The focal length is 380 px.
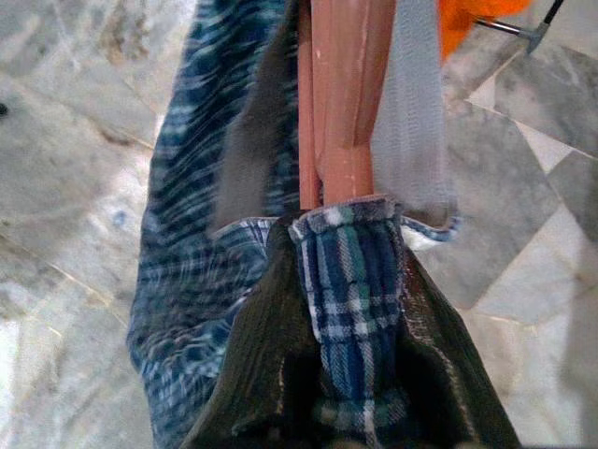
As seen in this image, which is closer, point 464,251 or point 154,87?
point 464,251

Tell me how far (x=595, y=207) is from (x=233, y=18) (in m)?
0.94

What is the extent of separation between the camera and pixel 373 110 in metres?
0.07

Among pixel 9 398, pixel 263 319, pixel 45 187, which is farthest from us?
pixel 45 187

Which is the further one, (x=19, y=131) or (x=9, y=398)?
(x=19, y=131)

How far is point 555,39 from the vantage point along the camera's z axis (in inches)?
39.23

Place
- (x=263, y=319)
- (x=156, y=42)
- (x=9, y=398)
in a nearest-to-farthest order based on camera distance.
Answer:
1. (x=263, y=319)
2. (x=9, y=398)
3. (x=156, y=42)

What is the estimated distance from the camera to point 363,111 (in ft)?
0.22

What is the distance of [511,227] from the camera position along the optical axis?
78.7 cm

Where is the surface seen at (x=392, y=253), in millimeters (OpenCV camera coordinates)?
(15, 5, 60)

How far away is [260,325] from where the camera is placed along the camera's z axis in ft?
0.20

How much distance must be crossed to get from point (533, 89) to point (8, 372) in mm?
1266

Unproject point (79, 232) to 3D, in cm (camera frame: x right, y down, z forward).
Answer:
(-44.7, 2.4, 76.0)

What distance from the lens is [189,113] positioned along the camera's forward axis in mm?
165

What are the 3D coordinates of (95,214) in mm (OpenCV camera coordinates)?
(-423, -13, 777)

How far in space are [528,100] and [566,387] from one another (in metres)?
0.65

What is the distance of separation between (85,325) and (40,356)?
0.283 feet

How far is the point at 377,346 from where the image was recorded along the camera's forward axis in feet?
0.19

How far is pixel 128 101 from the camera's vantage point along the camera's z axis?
2.955ft

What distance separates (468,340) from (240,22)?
0.14 metres

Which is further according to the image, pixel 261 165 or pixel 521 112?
pixel 521 112

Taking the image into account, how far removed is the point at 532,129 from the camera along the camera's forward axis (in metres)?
0.88

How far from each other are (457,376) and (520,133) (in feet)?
3.23
